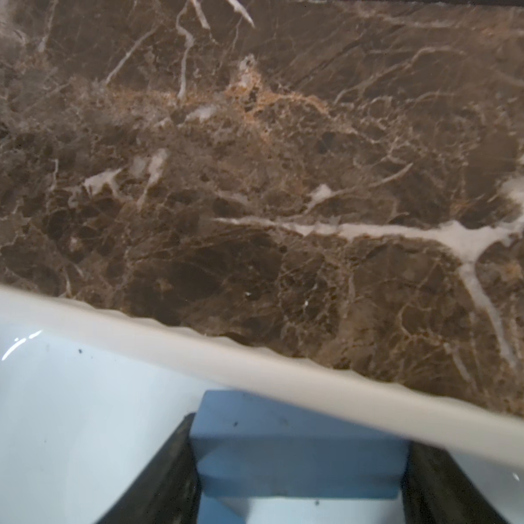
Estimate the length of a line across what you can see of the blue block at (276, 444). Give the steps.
Real span ~ 5.6 cm
Edges: (191, 443), (408, 447)
Apparent span = sqrt((408 - 191)**2 + (447 - 443)**2) = 217 px
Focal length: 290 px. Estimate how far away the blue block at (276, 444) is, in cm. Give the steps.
Depth = focal length * real span / apparent span = 290 * 5.6 / 217 = 7.5 cm
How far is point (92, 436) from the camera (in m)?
0.12
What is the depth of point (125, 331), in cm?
12.0
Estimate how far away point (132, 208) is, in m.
0.13
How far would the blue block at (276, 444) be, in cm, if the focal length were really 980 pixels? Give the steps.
Depth = focal length * real span / apparent span = 980 * 5.6 / 217 = 25.3 cm
